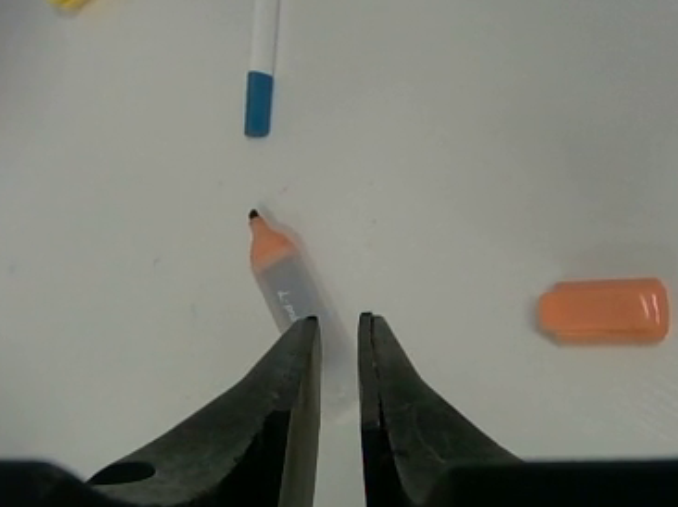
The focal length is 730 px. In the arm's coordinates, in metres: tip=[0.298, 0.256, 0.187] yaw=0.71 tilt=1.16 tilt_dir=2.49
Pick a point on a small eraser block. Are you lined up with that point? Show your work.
Small eraser block: at (593, 311)
Going straight down, the gripper lands at: (524, 370)
Gap right in the picture ≈ 0.030 m
Gap up in the picture ≈ 0.020 m
Picture right, in the arm's axes = (cos(yaw), sin(yaw)) = (cos(0.71), sin(0.71)) = (0.758, 0.652)
Picture up, in the arm's axes = (-sin(yaw), cos(yaw)) = (-0.652, 0.758)
Move = gap right × picture right + gap up × picture up = 0.030 × (0.758, 0.652) + 0.020 × (-0.652, 0.758) = (0.010, 0.035) m
Target = tip + move = (0.298, 0.256) + (0.010, 0.035) = (0.308, 0.291) m
Distance to move = √(0.010² + 0.035²) = 0.036 m
Lined up (within 0.02 m)? 0.036 ≥ 0.02, so no
